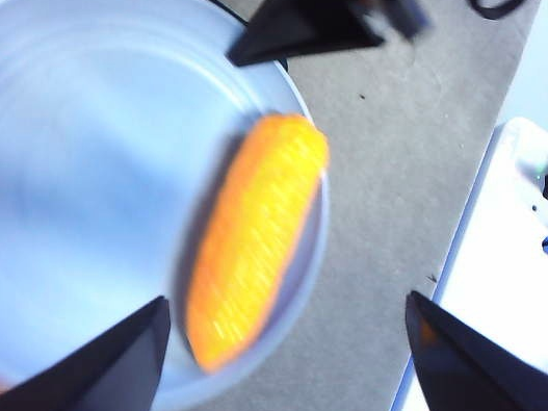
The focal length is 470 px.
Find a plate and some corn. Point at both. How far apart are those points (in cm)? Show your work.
Plate: at (75, 182), depth ≈ 23.2 cm
Corn: at (256, 235), depth ≈ 25.3 cm
Offset across the image ≈ 9.1 cm
Depth offset = 25.3 - 23.2 = 2.1 cm
Distance = √(offset across the image² + depth offset²) = √(9.1² + 2.1²) = 9.3 cm
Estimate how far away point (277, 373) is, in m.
0.33
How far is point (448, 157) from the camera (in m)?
0.43
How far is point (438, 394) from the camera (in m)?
0.10
